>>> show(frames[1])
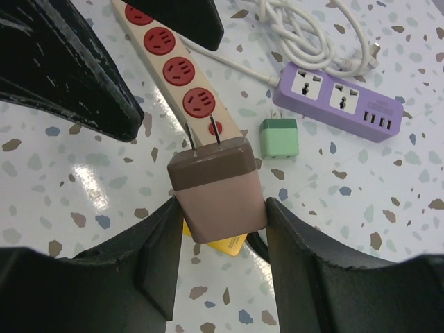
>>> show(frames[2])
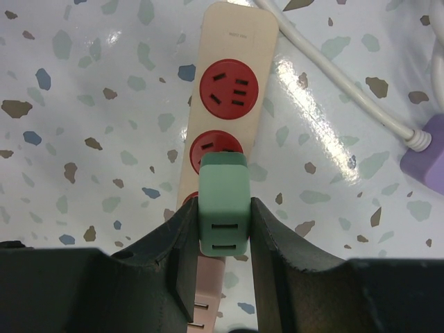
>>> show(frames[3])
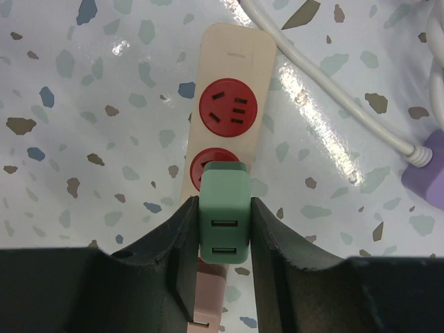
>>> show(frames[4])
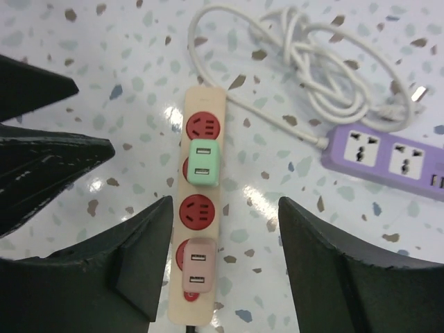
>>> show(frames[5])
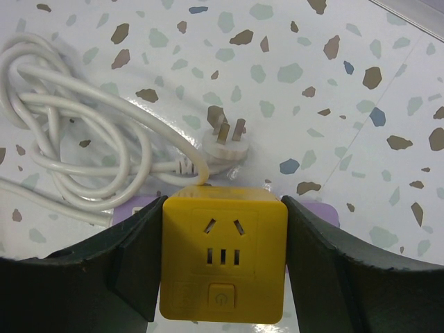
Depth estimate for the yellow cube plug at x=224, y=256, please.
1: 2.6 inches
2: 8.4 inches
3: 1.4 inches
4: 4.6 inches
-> 4
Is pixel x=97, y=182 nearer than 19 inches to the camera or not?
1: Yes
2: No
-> 1
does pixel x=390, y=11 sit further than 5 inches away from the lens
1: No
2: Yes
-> 2
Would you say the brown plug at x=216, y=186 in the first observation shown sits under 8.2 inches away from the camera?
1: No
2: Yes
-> 2
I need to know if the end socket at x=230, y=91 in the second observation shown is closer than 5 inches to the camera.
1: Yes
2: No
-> 2
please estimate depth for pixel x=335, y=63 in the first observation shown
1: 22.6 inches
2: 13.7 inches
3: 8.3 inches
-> 2
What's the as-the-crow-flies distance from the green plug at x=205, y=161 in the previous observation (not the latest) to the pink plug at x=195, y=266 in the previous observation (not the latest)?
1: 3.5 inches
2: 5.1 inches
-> 1
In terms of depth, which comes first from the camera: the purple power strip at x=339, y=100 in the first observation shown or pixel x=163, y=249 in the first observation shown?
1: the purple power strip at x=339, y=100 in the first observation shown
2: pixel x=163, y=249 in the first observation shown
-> 2
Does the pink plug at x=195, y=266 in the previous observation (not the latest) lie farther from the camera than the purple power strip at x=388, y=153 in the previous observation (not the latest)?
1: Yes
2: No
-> 2
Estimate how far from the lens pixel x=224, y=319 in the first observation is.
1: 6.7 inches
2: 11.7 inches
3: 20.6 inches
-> 2
